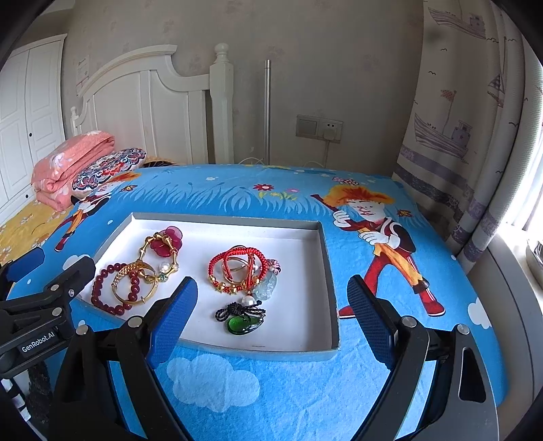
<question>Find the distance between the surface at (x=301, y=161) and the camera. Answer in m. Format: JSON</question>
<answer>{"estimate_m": 0.813}</answer>
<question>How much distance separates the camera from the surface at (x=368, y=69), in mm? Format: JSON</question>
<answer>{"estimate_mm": 535}</answer>
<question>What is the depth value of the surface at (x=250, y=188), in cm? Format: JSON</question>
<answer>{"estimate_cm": 41.3}</answer>
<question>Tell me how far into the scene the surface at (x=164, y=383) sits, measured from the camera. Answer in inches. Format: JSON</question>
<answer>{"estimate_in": 4.9}</answer>
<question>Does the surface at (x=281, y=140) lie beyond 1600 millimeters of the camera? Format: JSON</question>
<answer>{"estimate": false}</answer>
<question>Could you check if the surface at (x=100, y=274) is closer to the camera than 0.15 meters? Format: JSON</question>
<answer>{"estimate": false}</answer>
